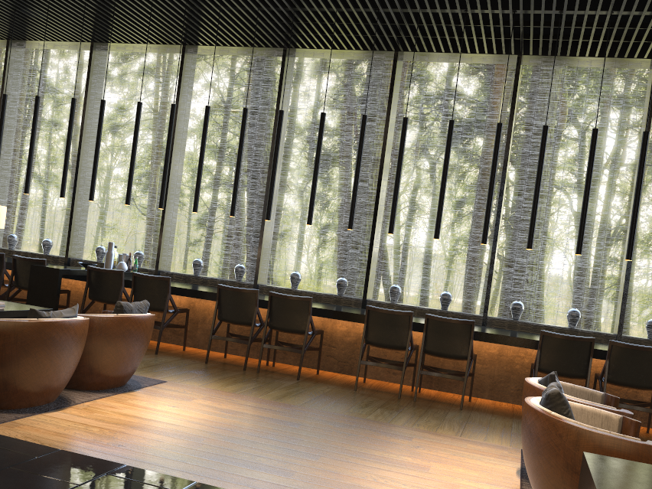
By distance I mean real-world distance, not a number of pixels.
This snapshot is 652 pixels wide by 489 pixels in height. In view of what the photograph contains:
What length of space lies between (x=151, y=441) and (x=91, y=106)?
725 cm

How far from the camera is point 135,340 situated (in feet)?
16.6

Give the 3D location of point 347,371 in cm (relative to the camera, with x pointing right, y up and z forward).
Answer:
(23, -139, 733)

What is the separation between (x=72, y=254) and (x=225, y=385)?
508 cm

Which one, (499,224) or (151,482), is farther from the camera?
(499,224)

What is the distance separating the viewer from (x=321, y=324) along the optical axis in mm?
7447

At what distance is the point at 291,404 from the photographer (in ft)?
17.8

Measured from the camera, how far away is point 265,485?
11.1 ft

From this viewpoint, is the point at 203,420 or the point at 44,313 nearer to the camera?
the point at 44,313

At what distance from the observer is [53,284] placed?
7.17m

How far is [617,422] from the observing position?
11.7ft

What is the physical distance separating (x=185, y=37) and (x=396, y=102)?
9.76 ft

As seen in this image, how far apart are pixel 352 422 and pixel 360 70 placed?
5.21m

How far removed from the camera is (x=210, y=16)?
8233 millimetres

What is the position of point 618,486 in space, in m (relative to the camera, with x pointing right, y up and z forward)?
(1.01, -0.83, 2.31)

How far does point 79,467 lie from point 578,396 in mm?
3115

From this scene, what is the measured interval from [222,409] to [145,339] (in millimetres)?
829

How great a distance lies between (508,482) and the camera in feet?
13.1

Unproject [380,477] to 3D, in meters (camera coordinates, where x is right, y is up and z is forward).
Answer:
(0.31, -1.32, 3.77)

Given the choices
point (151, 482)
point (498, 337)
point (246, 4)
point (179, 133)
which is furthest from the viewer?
point (179, 133)

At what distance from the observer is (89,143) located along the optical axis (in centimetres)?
1006

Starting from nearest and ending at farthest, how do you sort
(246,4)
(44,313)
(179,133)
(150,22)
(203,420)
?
1. (44,313)
2. (203,420)
3. (246,4)
4. (150,22)
5. (179,133)

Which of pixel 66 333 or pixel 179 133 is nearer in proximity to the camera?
pixel 66 333
